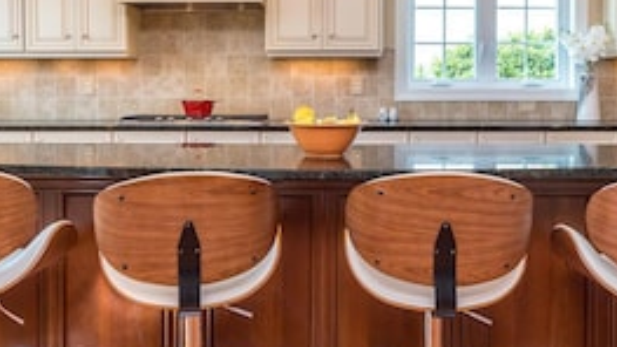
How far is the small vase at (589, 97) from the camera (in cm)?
445.7
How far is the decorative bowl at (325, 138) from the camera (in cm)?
222.9
